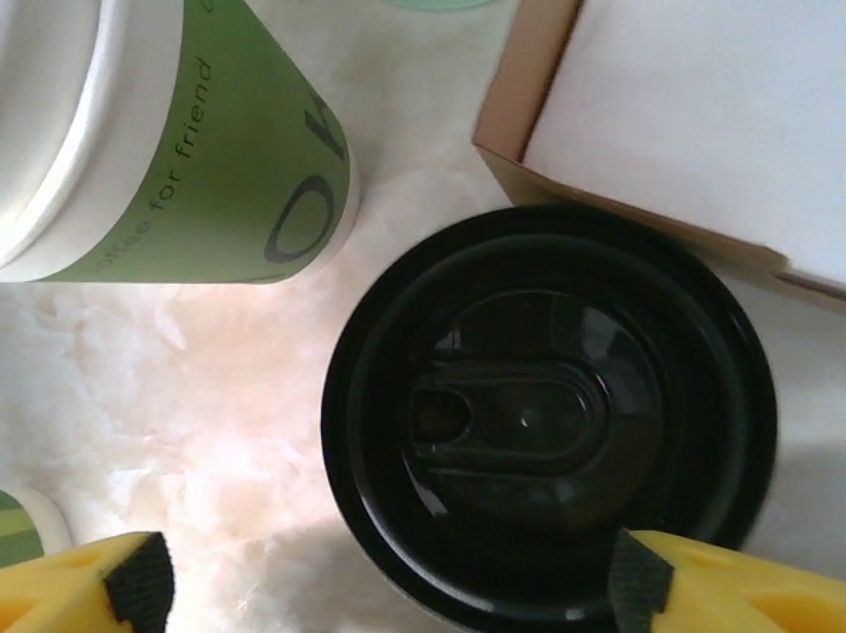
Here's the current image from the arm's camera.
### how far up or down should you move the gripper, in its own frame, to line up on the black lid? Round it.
up 1cm

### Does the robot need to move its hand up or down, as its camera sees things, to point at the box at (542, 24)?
up

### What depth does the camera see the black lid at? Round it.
13cm

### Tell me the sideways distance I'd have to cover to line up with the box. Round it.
right 3cm

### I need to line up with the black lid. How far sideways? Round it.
right 4cm

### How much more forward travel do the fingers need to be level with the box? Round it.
7cm

